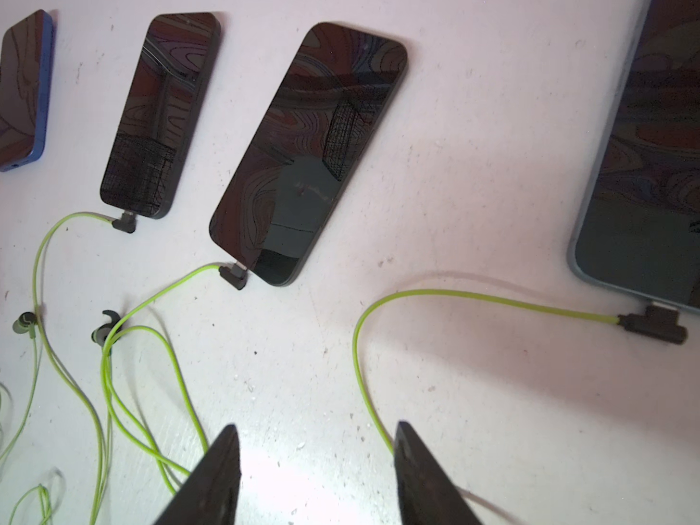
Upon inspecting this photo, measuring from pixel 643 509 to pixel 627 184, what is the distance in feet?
0.402

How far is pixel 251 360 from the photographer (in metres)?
0.193

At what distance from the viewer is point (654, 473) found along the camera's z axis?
142 millimetres

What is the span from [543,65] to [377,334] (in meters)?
0.155

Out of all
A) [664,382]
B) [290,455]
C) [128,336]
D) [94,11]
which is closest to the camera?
[664,382]

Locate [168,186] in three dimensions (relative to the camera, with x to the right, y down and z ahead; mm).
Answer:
(-133, -52, 223)

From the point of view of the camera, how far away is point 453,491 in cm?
7.2

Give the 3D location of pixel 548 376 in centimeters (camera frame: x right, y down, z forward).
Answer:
(8.7, 4.7, 15.5)

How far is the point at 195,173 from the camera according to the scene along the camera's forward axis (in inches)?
8.86

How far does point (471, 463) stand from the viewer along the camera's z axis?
0.157 meters

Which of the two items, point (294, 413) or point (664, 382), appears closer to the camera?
point (664, 382)

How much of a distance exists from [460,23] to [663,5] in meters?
0.085

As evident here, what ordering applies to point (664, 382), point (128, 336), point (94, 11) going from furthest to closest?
point (94, 11), point (128, 336), point (664, 382)

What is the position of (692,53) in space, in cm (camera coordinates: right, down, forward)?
(14.4, -8.3, 15.1)

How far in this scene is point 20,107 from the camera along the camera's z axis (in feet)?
0.930

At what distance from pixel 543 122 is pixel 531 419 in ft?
0.434

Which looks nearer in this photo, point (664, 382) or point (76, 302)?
point (664, 382)

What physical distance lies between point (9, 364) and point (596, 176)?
428 mm

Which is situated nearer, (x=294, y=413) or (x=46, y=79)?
(x=294, y=413)

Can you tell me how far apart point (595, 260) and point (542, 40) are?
109mm

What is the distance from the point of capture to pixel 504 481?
0.503 ft

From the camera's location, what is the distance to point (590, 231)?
0.499ft

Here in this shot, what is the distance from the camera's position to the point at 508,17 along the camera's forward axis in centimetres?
18.2
